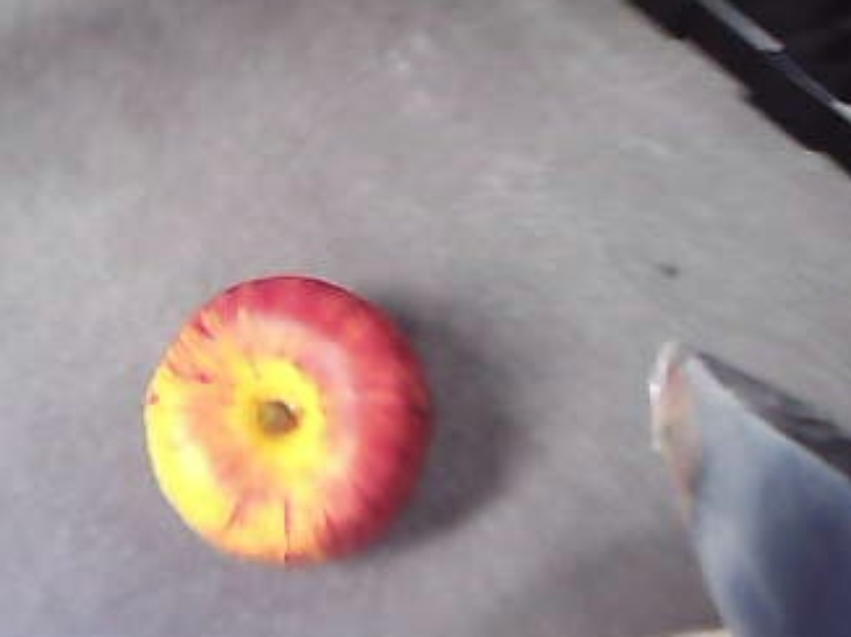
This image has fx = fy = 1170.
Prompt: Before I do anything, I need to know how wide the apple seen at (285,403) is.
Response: About 6.5 cm across.

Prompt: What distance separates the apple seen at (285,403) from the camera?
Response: Depth: 27.3 cm.

